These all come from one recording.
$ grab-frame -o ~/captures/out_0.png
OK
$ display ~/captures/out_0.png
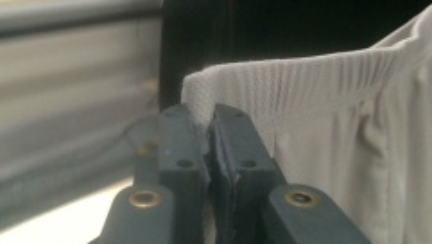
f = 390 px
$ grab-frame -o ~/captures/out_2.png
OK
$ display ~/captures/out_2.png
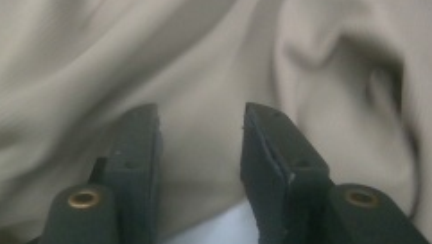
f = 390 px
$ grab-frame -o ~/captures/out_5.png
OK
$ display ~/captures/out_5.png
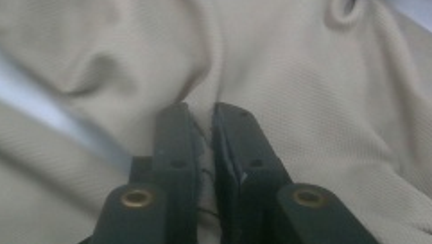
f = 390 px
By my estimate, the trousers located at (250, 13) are 15 cm from the camera.
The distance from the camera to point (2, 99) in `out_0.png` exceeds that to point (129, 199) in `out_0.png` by 134 cm.
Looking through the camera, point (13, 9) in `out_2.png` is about 11 cm away.
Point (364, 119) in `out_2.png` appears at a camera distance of 13 cm.
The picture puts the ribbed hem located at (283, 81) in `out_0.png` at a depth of 14 cm.
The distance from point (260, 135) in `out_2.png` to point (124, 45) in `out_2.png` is 5 cm.
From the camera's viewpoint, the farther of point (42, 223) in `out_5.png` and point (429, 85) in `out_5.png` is point (429, 85) in `out_5.png`.
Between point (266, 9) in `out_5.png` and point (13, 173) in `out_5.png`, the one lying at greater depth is point (266, 9) in `out_5.png`.
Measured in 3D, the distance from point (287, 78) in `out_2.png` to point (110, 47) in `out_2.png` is 6 cm.
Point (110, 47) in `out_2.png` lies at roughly 10 cm from the camera.
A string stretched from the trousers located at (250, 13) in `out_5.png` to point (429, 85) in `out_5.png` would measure 7 cm.
